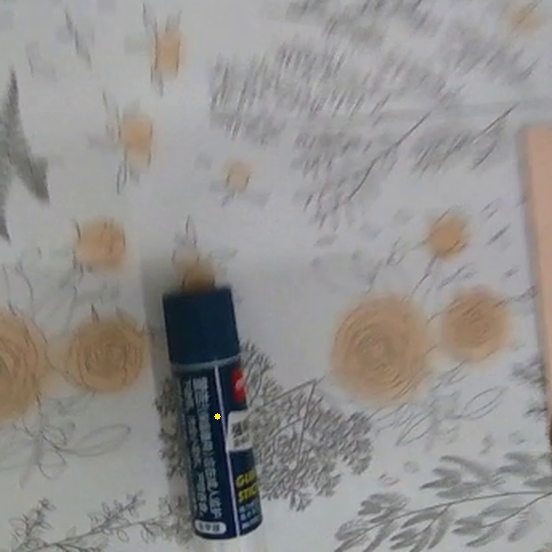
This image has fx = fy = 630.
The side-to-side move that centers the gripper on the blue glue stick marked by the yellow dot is 0.8 cm to the left.
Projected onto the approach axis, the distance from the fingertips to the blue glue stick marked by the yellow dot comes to 8.5 cm.
